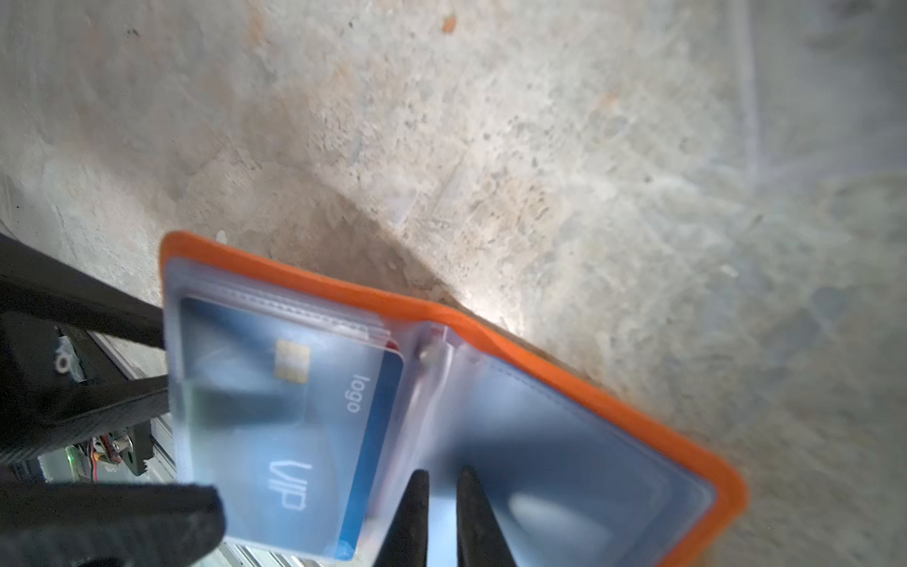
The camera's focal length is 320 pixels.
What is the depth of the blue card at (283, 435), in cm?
8.8
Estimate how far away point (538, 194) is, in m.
0.071
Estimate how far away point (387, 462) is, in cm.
9.5
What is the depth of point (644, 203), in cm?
6.2
